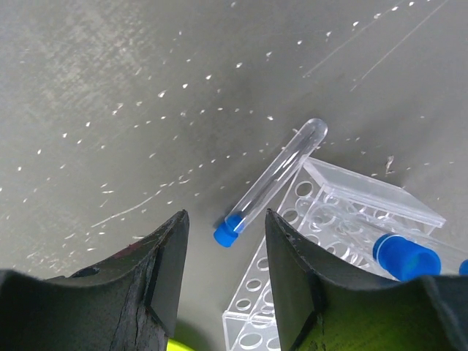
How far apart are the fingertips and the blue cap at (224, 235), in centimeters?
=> 2.1 cm
